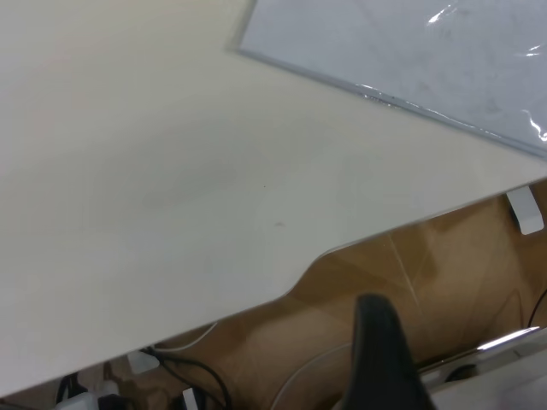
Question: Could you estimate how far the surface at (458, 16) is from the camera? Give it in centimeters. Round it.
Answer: 52 cm.

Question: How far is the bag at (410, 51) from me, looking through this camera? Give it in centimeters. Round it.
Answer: 50 cm.

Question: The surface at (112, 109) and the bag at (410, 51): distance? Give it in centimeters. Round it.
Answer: 28 cm.

